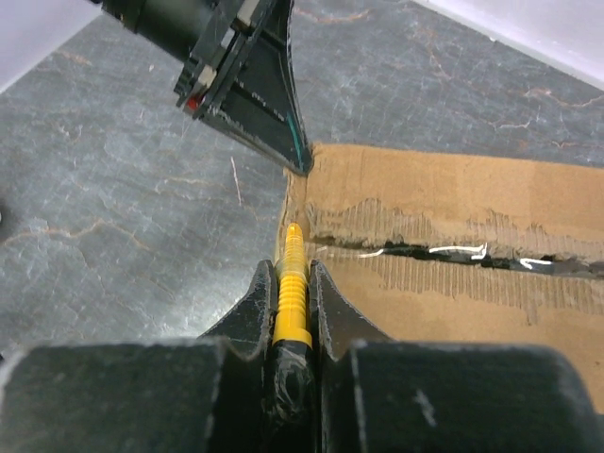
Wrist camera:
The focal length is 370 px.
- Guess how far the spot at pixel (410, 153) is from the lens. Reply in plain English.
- From where the picture was taken, the spot at pixel (410, 153) is about 25.6 centimetres away.
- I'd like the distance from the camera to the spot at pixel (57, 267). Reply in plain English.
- The spot at pixel (57, 267) appears at a camera distance of 42.6 centimetres.
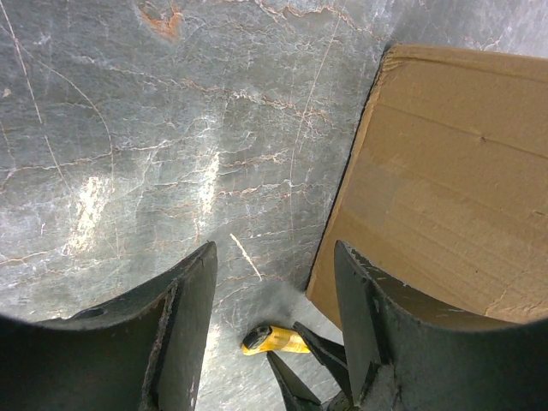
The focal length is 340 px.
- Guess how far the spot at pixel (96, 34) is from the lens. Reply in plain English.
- From where the picture was taken, the spot at pixel (96, 34) is about 13.0 centimetres away.
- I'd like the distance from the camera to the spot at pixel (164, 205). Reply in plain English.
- The spot at pixel (164, 205) appears at a camera distance of 18.7 centimetres.
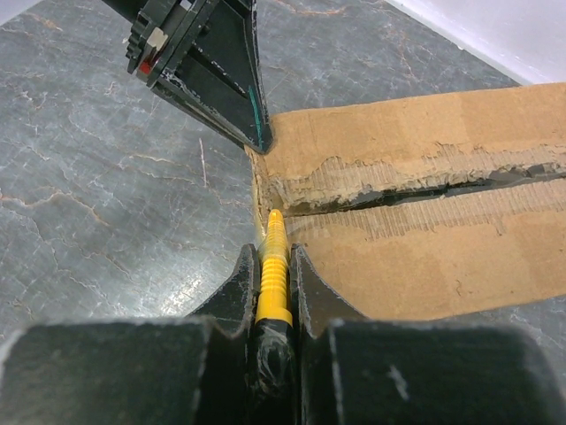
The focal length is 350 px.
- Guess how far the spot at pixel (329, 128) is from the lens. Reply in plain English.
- From where the picture was taken, the spot at pixel (329, 128) is about 23.9 centimetres away.
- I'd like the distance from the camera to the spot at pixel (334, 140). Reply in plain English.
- The spot at pixel (334, 140) appears at a camera distance of 23.6 centimetres.
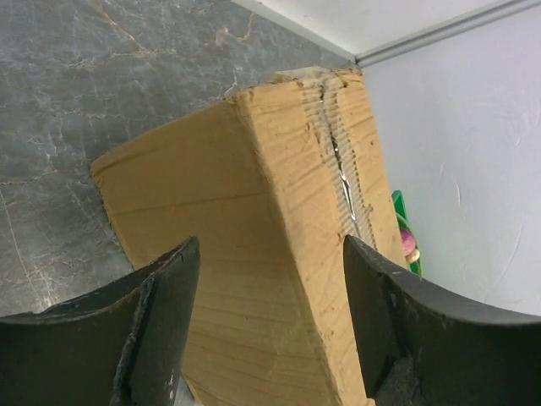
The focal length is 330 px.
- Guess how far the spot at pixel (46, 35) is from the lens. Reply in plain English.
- From where the picture was taken, the spot at pixel (46, 35) is about 24.3 centimetres away.
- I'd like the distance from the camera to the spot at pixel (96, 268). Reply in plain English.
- The spot at pixel (96, 268) appears at a camera distance of 25.5 centimetres.
